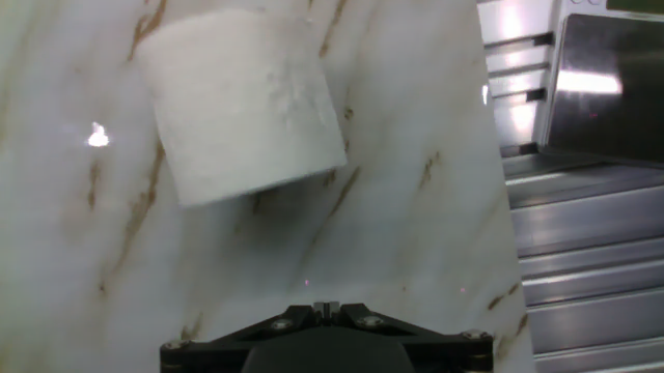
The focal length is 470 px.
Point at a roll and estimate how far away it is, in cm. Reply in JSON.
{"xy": [231, 68], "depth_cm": 26.9}
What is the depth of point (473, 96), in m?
0.357
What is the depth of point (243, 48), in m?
0.271
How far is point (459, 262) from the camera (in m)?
0.368
